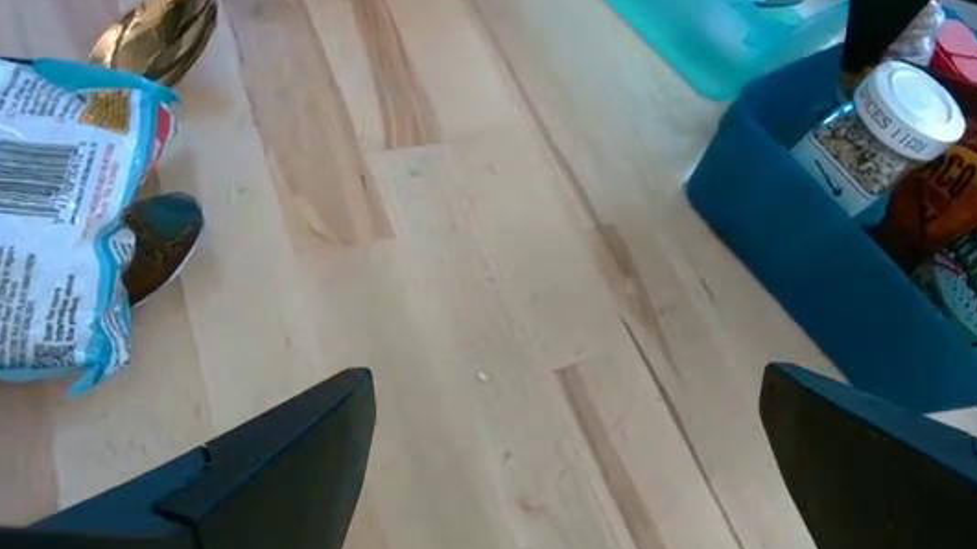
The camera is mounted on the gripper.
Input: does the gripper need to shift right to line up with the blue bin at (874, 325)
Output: yes
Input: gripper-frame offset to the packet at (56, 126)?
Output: That's 16.6 cm to the left, 4.0 cm up and 10.7 cm forward.
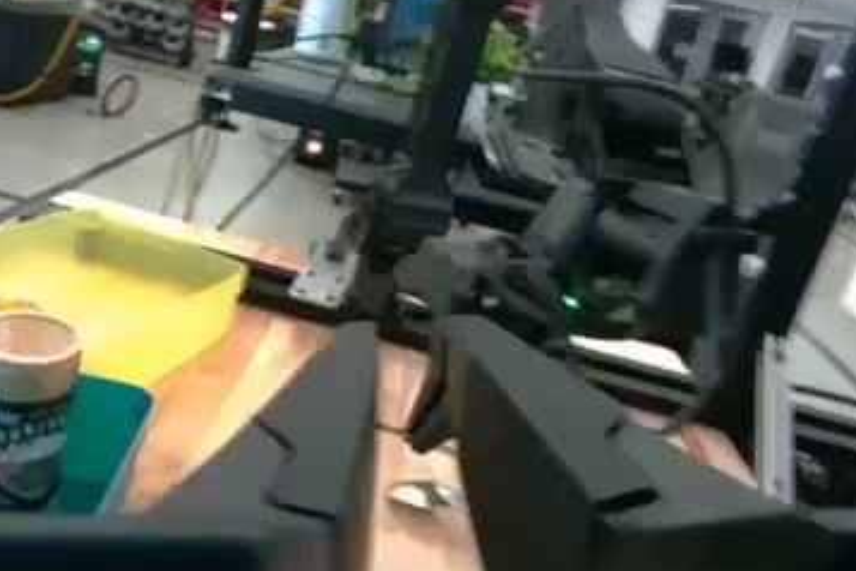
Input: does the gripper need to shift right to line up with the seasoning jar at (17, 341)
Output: no
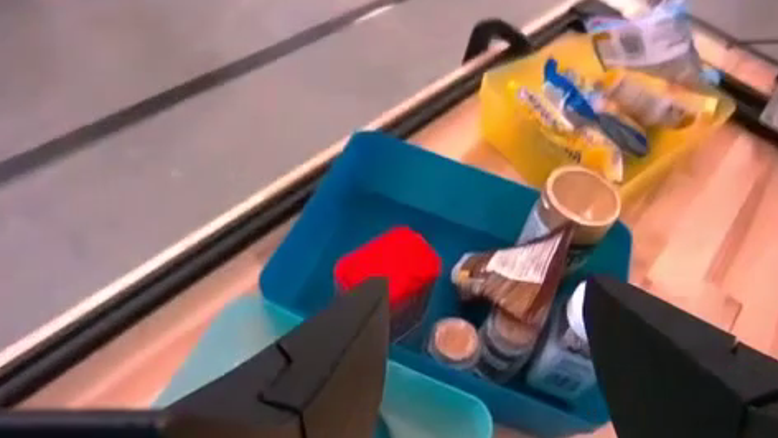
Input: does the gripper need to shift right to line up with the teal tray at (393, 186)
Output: no
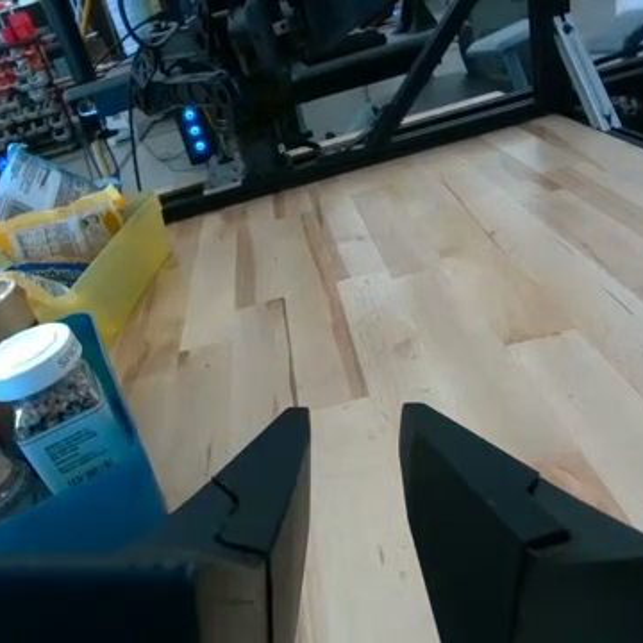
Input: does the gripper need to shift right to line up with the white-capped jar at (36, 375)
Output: no
